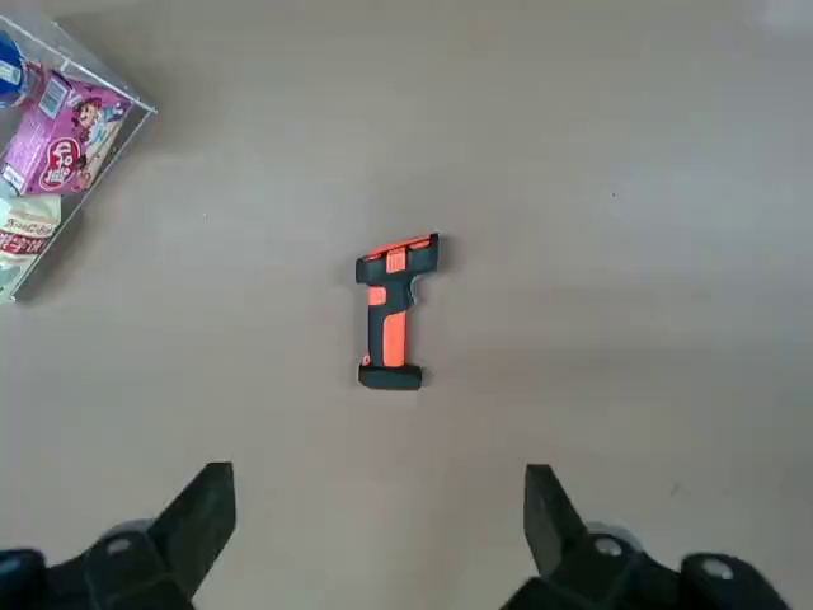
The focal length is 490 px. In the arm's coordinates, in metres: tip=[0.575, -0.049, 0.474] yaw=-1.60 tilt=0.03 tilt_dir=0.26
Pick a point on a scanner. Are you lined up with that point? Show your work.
Scanner: at (393, 309)
Spot straight below the gripper: (411, 314)
Offset right in the picture: about -0.020 m
Offset up in the picture: about 0.010 m
Picture right, in the arm's axes = (cos(yaw), sin(yaw)) = (cos(-1.60), sin(-1.60)) = (-0.029, -1.000)
Picture up, in the arm's axes = (-sin(yaw), cos(yaw)) = (1.000, -0.029)
Move = offset right * picture right + offset up * picture up = -0.020 * (-0.029, -1.000) + 0.010 * (1.000, -0.029) = (0.011, 0.020) m
Goal = tip + move = (0.575, -0.049) + (0.011, 0.020) = (0.586, -0.029) m
Distance to move = sqrt(0.011^2 + 0.020^2) = 0.023 m
Lined up (within 0.02 m)? 0.023 >= 0.02, so no
